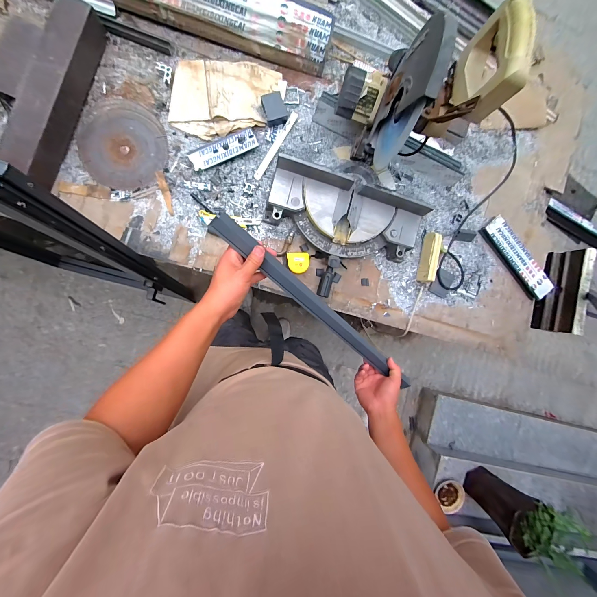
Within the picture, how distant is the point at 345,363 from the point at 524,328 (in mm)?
879

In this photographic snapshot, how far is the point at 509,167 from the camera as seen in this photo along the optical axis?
91.8 cm

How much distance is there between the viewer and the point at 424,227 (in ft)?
2.91

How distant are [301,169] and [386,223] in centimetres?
30.2

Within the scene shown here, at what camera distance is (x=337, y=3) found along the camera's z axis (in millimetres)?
819

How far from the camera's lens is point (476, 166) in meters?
0.89

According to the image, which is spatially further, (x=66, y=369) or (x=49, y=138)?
(x=66, y=369)

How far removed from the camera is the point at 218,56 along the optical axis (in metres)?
0.79

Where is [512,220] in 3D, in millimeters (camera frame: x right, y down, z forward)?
(803, -293, 959)

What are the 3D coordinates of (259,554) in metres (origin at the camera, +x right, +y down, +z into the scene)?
(-0.026, 0.173, 0.173)

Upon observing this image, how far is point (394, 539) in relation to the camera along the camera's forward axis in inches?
8.71

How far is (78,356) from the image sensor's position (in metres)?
1.36

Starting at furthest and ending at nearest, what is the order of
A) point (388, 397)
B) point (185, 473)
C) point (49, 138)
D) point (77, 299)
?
point (77, 299), point (49, 138), point (388, 397), point (185, 473)

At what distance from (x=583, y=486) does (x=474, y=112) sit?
8.651 ft

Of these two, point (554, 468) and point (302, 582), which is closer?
point (302, 582)

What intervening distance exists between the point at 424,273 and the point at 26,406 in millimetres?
1935

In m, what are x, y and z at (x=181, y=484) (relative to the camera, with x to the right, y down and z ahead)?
(-0.093, 0.148, 0.203)

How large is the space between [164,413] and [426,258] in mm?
845

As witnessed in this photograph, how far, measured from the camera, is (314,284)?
0.82 metres

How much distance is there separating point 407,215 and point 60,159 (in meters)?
1.02

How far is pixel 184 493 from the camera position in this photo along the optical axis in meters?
0.20

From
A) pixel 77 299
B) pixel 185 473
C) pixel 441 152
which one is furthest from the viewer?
pixel 77 299

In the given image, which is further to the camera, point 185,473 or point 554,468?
point 554,468
